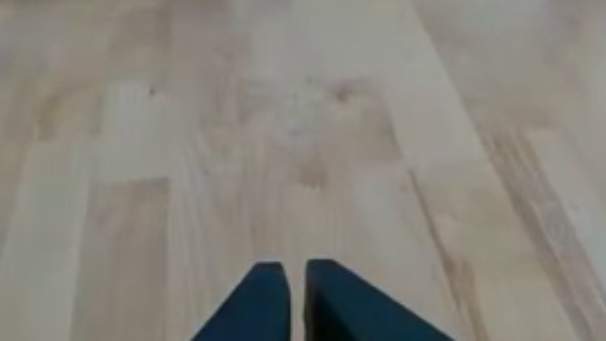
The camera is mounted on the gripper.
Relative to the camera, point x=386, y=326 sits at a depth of 83mm.
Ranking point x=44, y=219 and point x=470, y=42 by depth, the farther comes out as point x=470, y=42.
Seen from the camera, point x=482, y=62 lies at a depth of 517mm.
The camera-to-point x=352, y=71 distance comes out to 515mm.
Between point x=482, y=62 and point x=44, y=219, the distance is 307mm.
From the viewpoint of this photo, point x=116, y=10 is 599mm away.
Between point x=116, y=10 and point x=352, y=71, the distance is 217mm.
